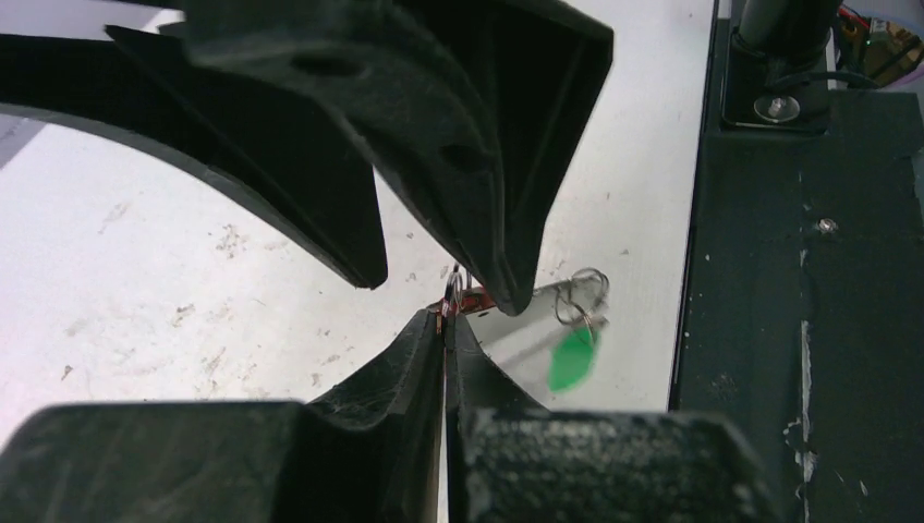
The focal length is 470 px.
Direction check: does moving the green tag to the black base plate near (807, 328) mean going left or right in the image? Right
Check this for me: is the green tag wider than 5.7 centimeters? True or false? False
